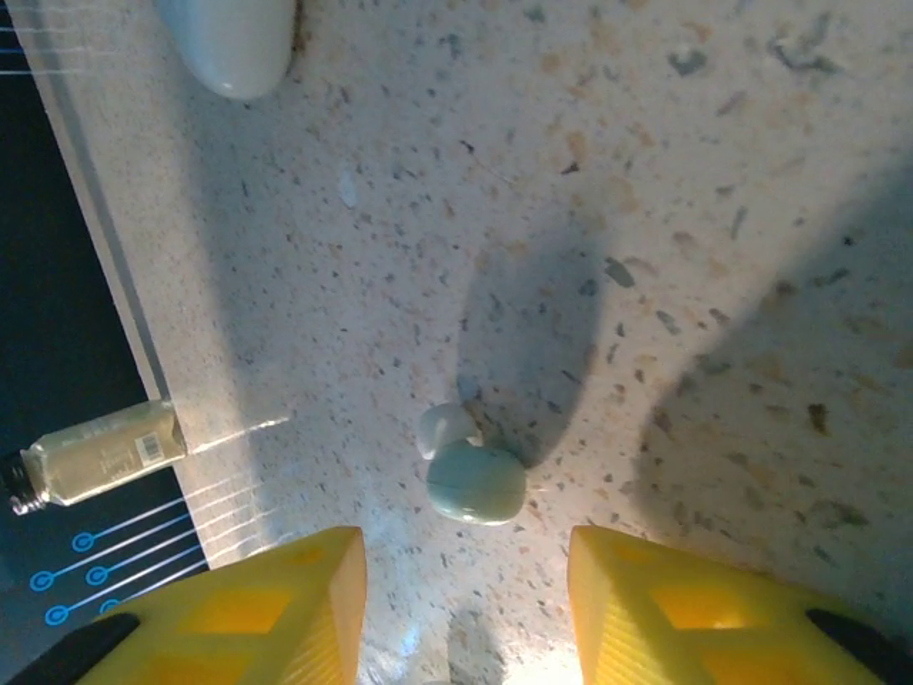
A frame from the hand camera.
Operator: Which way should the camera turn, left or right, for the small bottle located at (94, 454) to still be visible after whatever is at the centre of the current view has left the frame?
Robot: left
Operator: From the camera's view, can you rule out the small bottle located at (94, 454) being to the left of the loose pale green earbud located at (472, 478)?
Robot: no
